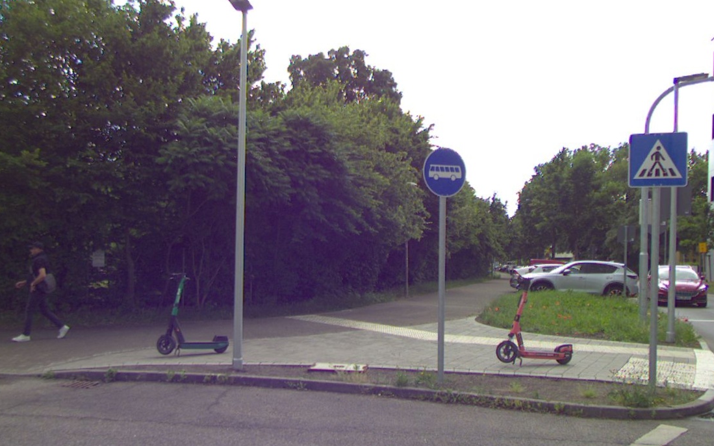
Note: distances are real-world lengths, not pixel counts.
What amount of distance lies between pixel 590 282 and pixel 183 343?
19.7m

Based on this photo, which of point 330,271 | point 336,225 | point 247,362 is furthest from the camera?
point 330,271

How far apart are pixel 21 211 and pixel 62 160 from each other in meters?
1.71

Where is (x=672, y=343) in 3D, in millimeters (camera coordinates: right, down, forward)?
(5772, 2154, 12352)

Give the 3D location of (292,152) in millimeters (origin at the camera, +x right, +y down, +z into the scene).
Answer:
(-1610, -1648, 15765)

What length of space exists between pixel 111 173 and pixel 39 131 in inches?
113

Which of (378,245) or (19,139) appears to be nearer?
(19,139)

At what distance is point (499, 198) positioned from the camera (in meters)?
64.0

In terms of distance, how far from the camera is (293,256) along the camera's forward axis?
730 inches

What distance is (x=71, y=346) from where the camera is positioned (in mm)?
10632

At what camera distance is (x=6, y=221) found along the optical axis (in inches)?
507

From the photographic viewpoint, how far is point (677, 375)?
7.88m

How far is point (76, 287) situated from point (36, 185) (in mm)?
2845

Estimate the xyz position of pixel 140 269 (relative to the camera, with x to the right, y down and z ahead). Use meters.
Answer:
(-6.42, 1.32, 18.59)

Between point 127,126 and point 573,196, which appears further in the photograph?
point 573,196

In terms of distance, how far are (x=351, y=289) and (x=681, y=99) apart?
10986 mm

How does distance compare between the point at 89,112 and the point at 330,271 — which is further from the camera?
the point at 330,271

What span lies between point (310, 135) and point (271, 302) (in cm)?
435

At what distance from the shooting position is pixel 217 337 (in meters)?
10.3

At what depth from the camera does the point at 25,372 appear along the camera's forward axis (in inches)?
335

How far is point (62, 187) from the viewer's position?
13.2 meters

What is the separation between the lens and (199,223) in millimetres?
16010

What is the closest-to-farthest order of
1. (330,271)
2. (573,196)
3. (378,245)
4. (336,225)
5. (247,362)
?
(247,362)
(336,225)
(330,271)
(378,245)
(573,196)
